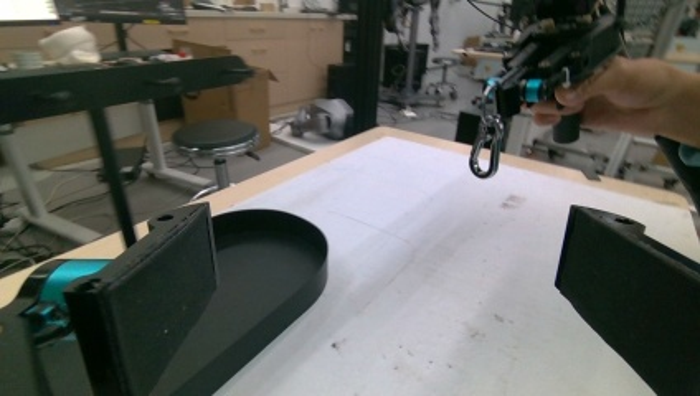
I'm checking: pixel (553, 136) further than 20 cm from the camera? Write 1 for yes and 0 for no. -> 1
How much distance lies between pixel (406, 254) and pixel (179, 126), point to point, in centimetres? -> 245
Depth of pixel (225, 27) from the viewer, in centimetres? -> 253
Compare pixel (179, 126) with pixel (406, 254): which one is closer to the camera? -> pixel (406, 254)
Estimate the distance between the camera and pixel (250, 83). Give it in centimetres. -> 216
